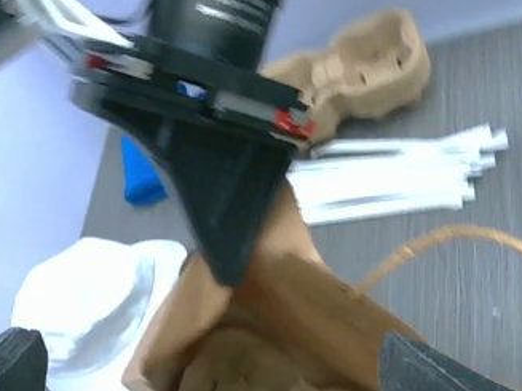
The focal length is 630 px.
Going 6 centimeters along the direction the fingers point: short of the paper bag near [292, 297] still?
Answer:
yes
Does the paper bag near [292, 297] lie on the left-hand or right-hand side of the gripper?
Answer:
right
